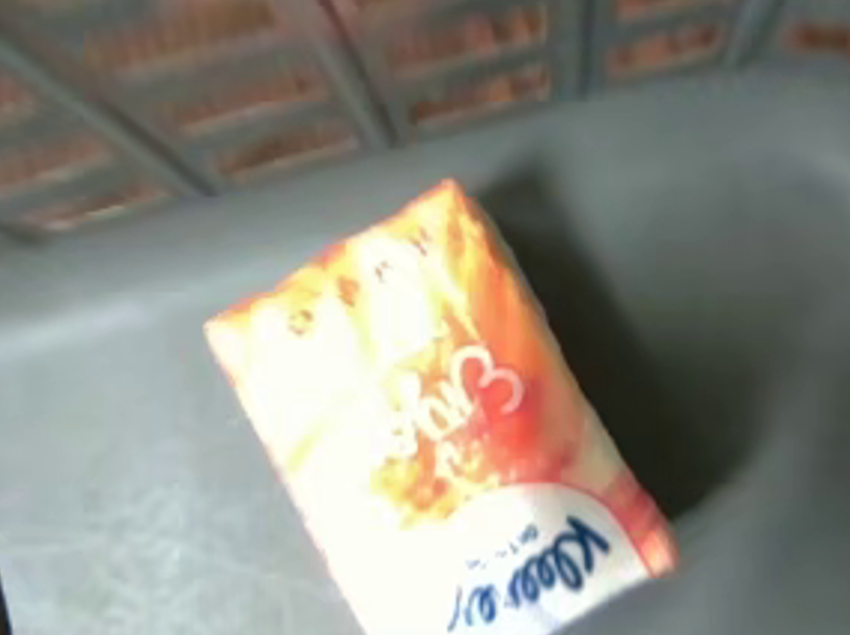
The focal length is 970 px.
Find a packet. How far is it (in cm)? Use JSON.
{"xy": [481, 514], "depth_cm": 15.5}
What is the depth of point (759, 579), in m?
0.183
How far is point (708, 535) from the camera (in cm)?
18.5
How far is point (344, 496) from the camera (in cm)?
16.0
